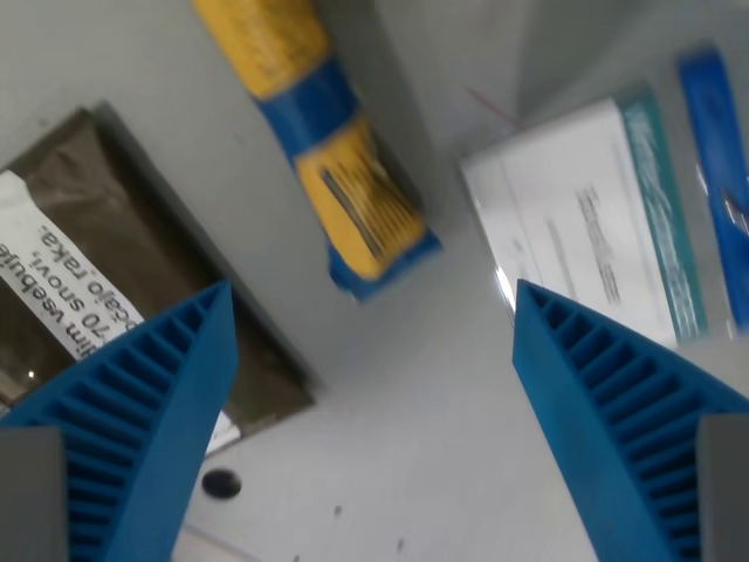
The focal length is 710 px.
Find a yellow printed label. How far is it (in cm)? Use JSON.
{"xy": [370, 223], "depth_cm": 24.1}
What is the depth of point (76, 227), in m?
0.267
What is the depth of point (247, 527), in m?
0.336
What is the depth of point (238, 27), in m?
0.214
